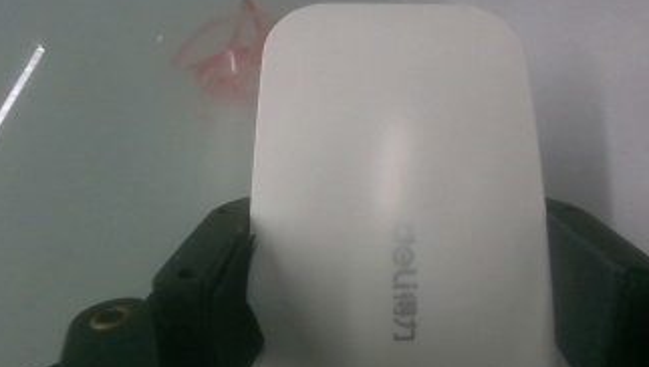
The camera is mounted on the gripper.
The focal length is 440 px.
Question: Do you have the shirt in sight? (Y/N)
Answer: N

